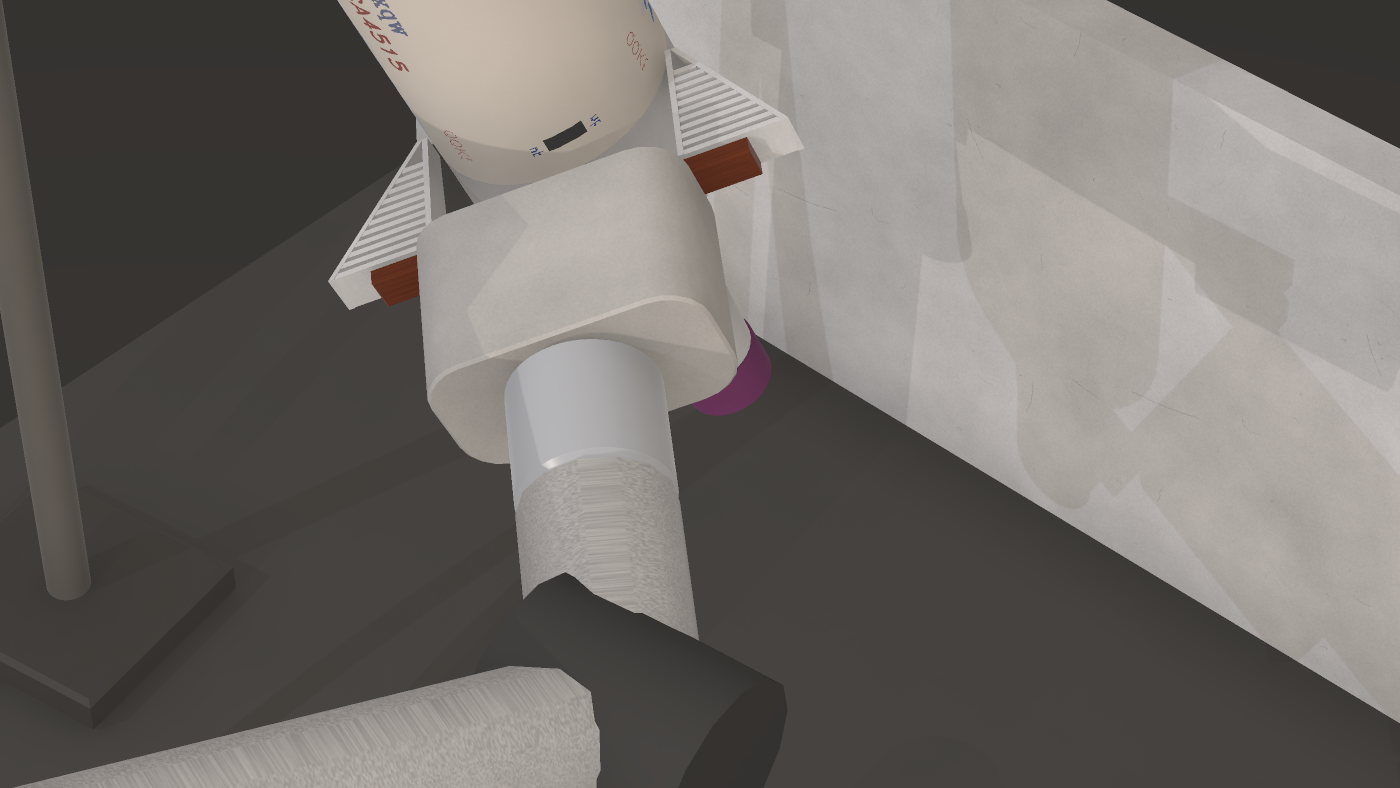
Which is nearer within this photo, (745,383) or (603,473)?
(603,473)

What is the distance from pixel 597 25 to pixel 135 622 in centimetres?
34.0

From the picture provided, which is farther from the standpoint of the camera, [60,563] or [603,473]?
[60,563]

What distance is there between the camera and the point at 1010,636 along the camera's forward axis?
3.794ft

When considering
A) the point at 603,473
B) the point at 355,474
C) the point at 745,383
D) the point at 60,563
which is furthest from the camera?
the point at 355,474

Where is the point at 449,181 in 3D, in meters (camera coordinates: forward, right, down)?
(1.334, -0.104, -0.088)

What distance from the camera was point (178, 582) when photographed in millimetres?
1145

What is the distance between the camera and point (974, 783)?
1106mm

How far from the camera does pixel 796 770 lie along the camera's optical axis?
1108 mm

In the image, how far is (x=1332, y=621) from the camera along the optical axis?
3.699 feet

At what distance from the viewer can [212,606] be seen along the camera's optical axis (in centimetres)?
115.1

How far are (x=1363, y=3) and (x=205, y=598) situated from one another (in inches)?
63.92

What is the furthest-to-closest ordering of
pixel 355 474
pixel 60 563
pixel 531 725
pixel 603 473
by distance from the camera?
pixel 355 474 → pixel 60 563 → pixel 603 473 → pixel 531 725

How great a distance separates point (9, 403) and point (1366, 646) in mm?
1275

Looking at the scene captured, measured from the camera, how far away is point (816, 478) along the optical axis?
1.212m

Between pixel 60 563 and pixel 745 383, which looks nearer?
pixel 745 383

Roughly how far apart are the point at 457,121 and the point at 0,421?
132.6cm

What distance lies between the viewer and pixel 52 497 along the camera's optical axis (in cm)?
110.1

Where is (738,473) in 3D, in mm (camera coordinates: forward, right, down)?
(1213, 15, 30)

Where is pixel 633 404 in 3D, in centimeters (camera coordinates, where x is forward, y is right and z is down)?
(84.5, -1.8, 0.3)

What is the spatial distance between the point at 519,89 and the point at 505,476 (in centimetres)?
33.4

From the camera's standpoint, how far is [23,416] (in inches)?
42.39
